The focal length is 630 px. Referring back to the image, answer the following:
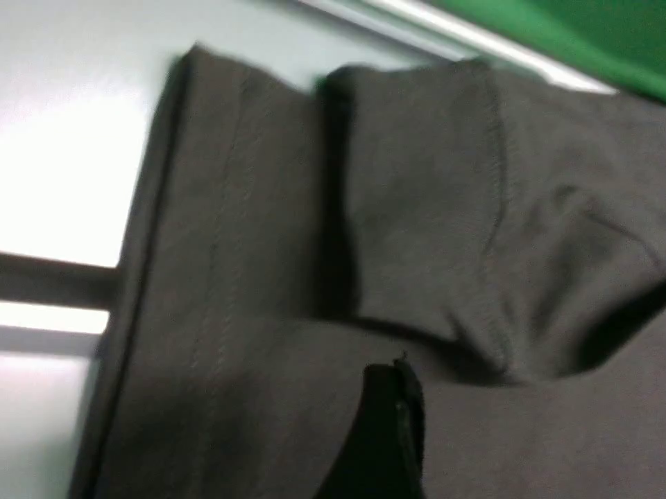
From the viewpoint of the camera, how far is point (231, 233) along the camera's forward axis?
163 mm

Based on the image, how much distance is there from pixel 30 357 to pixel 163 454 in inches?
1.46

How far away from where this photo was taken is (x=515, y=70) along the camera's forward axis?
24.6 centimetres

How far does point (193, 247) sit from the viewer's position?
0.514 ft

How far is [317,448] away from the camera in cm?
16.7

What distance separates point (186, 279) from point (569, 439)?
14.8 cm

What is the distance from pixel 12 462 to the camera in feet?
0.43

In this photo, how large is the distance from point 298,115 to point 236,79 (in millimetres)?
20

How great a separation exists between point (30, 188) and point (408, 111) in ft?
0.35

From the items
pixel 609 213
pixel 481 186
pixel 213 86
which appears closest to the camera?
pixel 213 86

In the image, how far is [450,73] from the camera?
0.20m

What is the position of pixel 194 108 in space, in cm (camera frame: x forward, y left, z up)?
(16.2, 3.6, 3.7)

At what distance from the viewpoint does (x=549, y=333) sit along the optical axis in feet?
0.72

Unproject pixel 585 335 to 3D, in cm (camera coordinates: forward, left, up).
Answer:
(22.4, -9.0, -3.0)

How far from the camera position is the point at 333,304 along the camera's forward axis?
0.574ft

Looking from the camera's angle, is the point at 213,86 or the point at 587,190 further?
the point at 587,190

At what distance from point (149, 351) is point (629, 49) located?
220 mm

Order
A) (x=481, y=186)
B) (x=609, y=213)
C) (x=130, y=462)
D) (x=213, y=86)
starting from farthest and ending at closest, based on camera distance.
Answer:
(x=609, y=213), (x=481, y=186), (x=213, y=86), (x=130, y=462)

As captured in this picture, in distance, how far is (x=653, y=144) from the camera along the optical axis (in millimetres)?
275

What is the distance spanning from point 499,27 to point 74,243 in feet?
0.56

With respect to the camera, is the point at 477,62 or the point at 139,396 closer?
the point at 139,396

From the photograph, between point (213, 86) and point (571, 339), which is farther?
point (571, 339)

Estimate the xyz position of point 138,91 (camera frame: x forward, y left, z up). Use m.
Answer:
(0.159, 0.049, 0.040)
